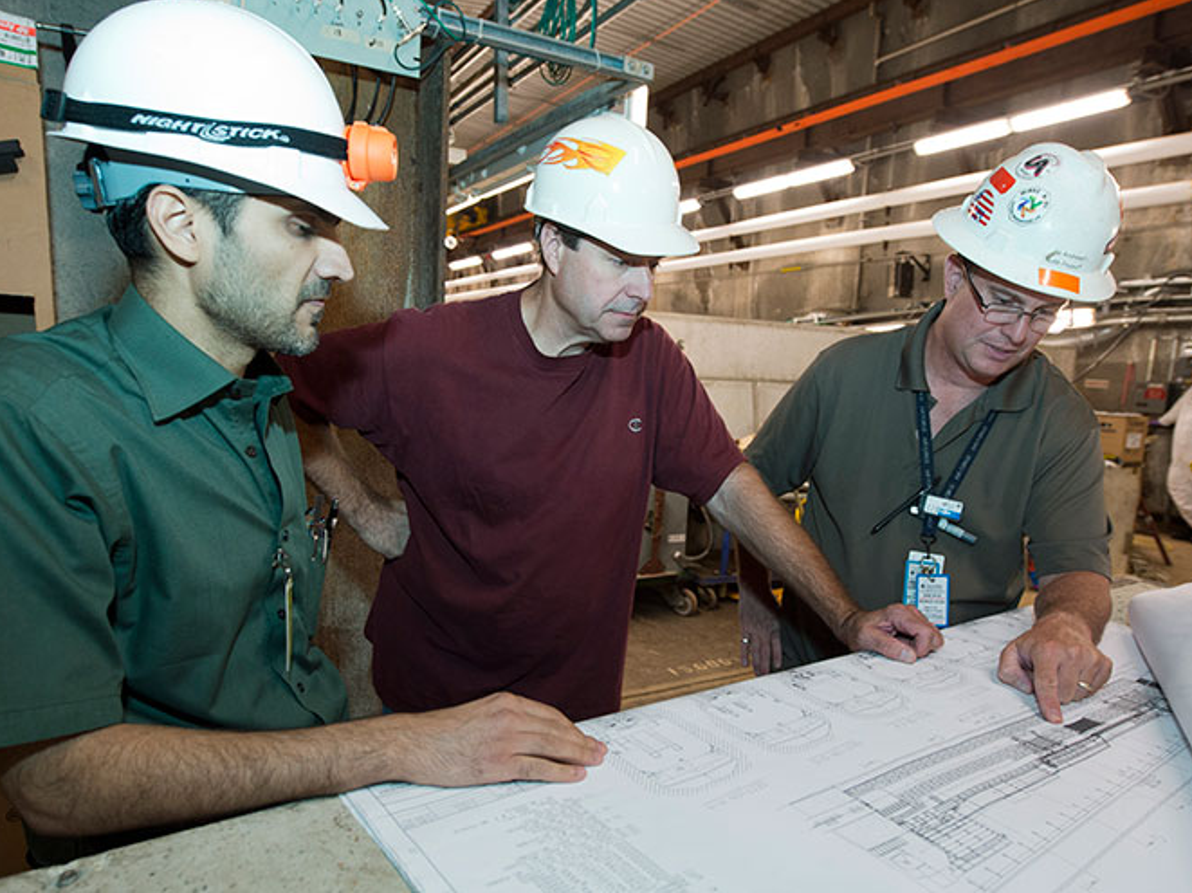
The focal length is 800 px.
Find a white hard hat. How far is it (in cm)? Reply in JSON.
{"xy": [1041, 222], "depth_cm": 109.9}
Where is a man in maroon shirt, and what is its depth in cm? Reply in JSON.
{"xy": [550, 450], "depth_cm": 109.8}
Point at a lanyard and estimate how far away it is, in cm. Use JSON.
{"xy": [929, 460], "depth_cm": 116.1}
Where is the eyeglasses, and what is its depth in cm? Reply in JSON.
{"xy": [1010, 309], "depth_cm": 111.6}
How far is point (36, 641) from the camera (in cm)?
63.1
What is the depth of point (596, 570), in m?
1.133
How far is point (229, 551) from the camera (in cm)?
76.7
